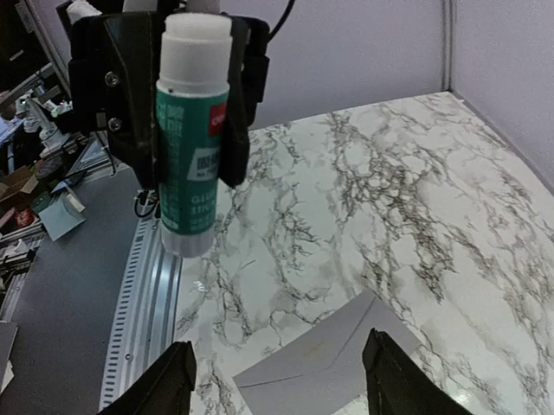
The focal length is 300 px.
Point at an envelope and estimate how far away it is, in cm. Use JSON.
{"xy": [316, 375], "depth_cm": 32.2}
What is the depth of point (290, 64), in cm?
69.9
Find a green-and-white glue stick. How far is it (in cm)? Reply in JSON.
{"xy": [193, 86], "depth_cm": 6.6}
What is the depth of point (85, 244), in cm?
61.7
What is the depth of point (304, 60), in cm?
69.4
